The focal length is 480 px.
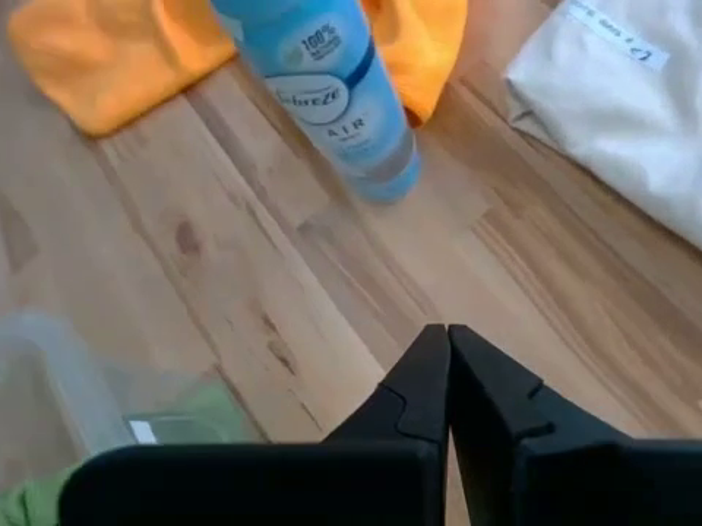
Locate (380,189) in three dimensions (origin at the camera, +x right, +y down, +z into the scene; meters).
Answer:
(0.021, -0.050, 0.319)

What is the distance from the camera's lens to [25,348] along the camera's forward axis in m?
0.419

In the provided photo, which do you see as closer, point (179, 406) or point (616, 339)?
point (616, 339)

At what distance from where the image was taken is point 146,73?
0.443 m

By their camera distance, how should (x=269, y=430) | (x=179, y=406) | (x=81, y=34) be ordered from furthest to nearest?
(x=81, y=34) → (x=179, y=406) → (x=269, y=430)

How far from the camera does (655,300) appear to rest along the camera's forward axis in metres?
0.265

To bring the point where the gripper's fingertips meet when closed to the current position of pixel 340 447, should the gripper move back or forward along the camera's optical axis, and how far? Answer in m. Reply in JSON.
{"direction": "back", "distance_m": 0.071}

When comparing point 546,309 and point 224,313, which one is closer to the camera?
point 546,309

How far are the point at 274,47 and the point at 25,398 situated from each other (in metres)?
0.362

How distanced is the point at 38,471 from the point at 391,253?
0.310m

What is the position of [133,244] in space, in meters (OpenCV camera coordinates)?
(-0.177, -0.015, 0.412)

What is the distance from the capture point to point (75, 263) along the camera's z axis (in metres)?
0.428

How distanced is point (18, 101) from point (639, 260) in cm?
58.8

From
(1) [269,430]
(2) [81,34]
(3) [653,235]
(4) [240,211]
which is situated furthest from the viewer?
(2) [81,34]

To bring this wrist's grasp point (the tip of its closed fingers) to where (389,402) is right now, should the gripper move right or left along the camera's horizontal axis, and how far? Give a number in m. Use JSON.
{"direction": "left", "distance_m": 0.018}

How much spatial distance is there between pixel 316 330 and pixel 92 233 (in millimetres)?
229

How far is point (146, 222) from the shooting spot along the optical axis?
415 millimetres

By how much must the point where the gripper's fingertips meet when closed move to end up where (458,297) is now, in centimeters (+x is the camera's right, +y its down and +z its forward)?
(4.8, 0.4, 20.1)

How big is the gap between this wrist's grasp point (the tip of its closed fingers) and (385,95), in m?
0.183

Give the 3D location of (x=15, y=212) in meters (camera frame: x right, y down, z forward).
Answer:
(-0.305, -0.046, 0.469)

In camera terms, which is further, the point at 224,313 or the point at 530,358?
the point at 224,313

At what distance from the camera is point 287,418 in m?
0.325

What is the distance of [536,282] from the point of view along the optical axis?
29.3 cm

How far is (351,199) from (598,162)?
171 millimetres

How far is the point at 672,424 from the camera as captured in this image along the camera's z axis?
0.245m

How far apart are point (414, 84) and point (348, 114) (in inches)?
3.50

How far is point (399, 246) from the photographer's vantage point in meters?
0.332
